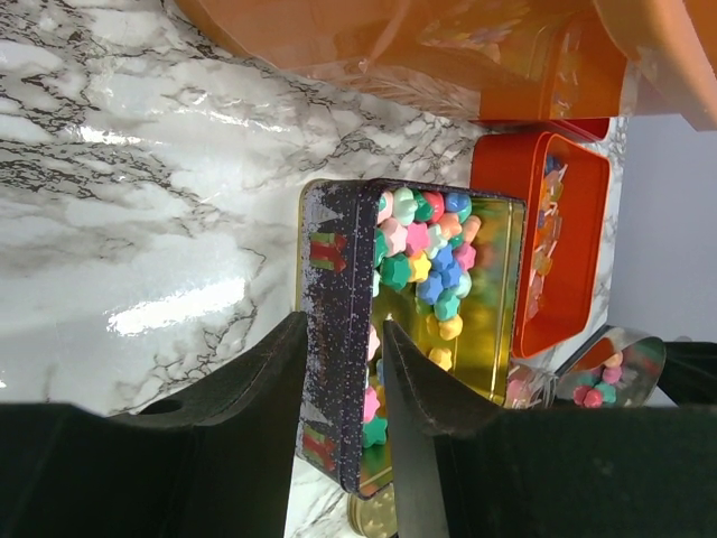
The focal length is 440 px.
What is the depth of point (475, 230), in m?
0.338
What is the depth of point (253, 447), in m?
0.081
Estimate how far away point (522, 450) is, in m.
0.033
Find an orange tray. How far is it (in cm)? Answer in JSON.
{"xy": [509, 161], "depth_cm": 34.2}
